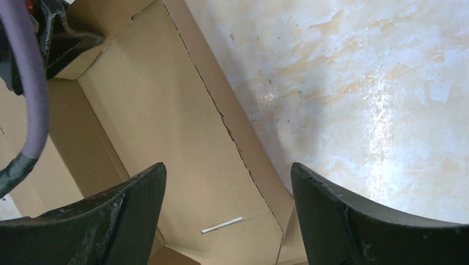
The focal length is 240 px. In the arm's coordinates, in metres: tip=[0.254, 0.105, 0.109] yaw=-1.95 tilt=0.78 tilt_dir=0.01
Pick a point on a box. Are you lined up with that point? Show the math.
Box: at (145, 107)
Spot straight below the gripper: (264, 140)
Gap right in the image ≈ -0.141 m
Gap up in the image ≈ 0.029 m
Image right, in the arm's axes = (cos(yaw), sin(yaw)) = (cos(-1.95), sin(-1.95)) = (-0.370, -0.929)
Image up, in the arm's axes = (-sin(yaw), cos(yaw)) = (0.929, -0.370)
Move = gap right · image right + gap up · image up = -0.141 · (-0.370, -0.929) + 0.029 · (0.929, -0.370) = (0.079, 0.120) m
New position = tip + move = (0.254, 0.105) + (0.079, 0.120) = (0.333, 0.225) m
Length of the move = √(0.079² + 0.120²) = 0.144 m
Lined up (within 0.02 m)? 0.144 ≥ 0.02, so no
